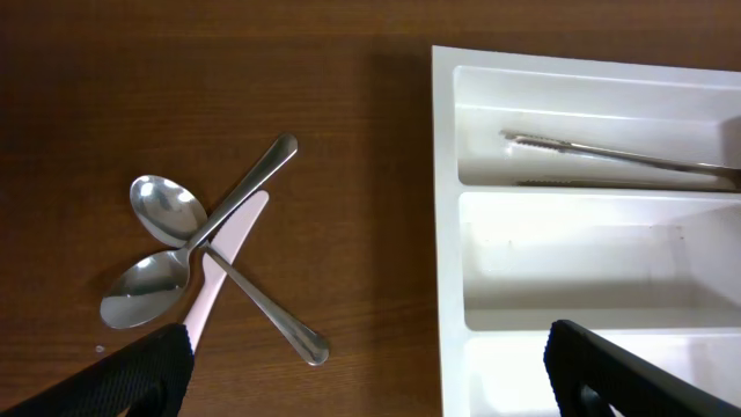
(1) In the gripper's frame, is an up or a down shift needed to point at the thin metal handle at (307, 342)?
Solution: down
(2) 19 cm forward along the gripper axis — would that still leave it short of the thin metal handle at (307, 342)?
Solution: no
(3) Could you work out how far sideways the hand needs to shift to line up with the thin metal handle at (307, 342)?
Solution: 4.8 cm to the left
